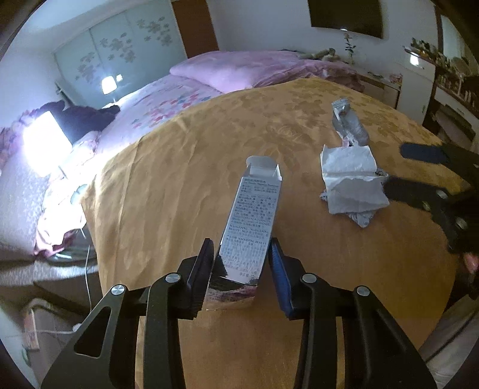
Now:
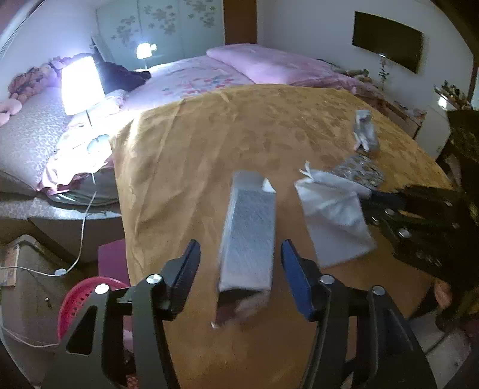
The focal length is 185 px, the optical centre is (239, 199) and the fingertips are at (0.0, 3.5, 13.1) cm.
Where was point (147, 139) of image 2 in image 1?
[108, 201]
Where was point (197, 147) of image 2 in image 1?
[154, 205]
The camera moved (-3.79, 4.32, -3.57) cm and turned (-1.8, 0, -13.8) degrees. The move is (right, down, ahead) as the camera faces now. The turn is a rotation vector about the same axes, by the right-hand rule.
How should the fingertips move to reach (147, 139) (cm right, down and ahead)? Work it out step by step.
Same point in image 1: (108, 201)
Lens distortion: too large to triangulate
Depth by eye ≈ 24.5 cm
Right of the camera ≈ -14.0 cm
Down from the camera ≈ -9.0 cm
Offset = (right, down, depth) - fingertips = (-14.0, -9.0, 24.5) - (0.0, 3.5, 13.1) = (-14.0, -12.5, 11.4) cm
Between the fingers? no
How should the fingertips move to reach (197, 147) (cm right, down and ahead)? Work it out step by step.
Same point in image 1: (154, 205)
Lens distortion: too large to triangulate
Depth by eye ≈ 22.8 cm
Right of the camera ≈ -5.4 cm
Down from the camera ≈ -6.6 cm
Offset = (right, down, depth) - fingertips = (-5.4, -6.6, 22.8) - (0.0, 3.5, 13.1) = (-5.4, -10.1, 9.7) cm
Between the fingers? no
